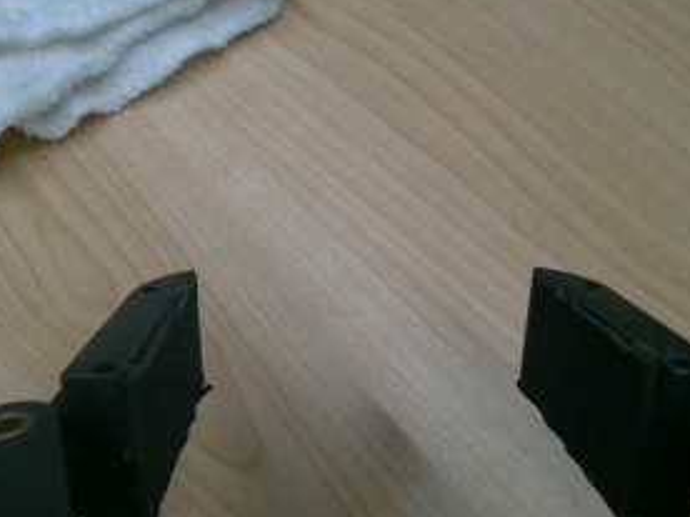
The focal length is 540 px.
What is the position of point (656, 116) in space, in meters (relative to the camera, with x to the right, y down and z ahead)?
(0.115, -0.053, 0.207)

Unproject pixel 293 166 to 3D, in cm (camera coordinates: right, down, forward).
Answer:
(-1.5, -2.7, 15.8)

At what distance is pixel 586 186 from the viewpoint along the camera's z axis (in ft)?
0.594

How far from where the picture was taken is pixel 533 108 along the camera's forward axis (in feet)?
0.635

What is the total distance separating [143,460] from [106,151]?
0.344ft

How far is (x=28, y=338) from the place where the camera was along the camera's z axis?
118 mm

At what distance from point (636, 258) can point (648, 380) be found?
115 mm

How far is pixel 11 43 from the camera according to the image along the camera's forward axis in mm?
131

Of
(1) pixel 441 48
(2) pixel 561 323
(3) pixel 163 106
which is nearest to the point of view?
(2) pixel 561 323

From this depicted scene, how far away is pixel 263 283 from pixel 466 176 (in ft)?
0.244

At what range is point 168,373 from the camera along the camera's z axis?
77 millimetres

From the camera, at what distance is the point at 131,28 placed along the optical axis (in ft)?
0.485

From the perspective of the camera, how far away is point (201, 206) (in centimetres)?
14.4

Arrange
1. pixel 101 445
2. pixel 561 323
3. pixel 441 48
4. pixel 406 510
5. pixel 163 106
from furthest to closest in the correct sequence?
1. pixel 441 48
2. pixel 163 106
3. pixel 406 510
4. pixel 561 323
5. pixel 101 445

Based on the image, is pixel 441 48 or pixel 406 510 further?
pixel 441 48

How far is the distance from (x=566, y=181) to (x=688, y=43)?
111 millimetres

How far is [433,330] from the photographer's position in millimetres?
143

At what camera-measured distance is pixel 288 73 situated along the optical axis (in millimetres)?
175

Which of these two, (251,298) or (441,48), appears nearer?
(251,298)

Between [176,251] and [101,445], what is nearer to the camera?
[101,445]

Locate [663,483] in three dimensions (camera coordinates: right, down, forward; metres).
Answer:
(0.041, 0.029, 0.071)

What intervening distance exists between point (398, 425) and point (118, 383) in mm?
81

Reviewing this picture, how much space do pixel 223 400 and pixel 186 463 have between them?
15mm
